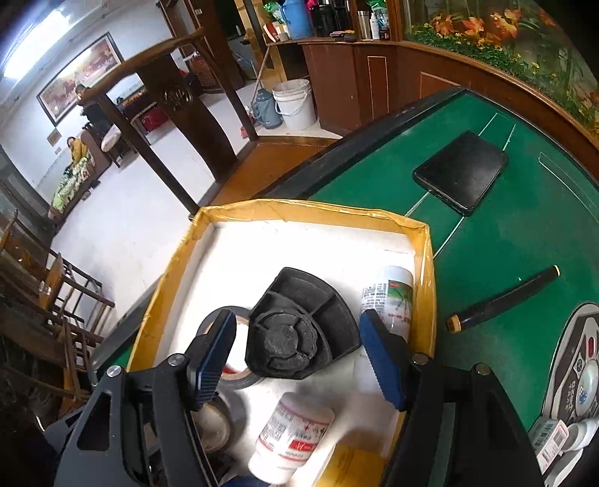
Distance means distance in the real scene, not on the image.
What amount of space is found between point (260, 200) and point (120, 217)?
235.3cm

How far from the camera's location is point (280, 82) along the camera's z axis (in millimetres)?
1563

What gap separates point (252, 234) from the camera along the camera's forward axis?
0.190m

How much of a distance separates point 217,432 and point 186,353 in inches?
3.88

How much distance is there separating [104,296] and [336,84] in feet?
7.202

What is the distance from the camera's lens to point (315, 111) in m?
1.582

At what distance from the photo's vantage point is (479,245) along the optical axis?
0.160 meters

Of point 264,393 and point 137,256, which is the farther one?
point 137,256

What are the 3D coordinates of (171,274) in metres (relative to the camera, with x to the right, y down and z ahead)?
(-0.102, 0.018, 0.165)

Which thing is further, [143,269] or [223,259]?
[143,269]

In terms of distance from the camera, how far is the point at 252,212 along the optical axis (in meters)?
0.176

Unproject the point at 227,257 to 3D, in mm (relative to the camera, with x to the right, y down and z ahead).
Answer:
(-61, 5, 192)

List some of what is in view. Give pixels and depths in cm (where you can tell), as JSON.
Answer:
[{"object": "box", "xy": [299, 209], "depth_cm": 15.9}, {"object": "black phone", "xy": [462, 172], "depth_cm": 19.3}, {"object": "black gold-tipped tube", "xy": [502, 299]}]

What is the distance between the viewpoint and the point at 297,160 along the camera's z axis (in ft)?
2.216

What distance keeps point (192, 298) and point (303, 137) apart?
28.29 inches

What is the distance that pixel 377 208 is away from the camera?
8.04 inches

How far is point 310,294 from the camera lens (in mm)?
137

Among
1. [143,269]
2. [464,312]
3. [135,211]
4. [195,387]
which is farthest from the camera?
[135,211]
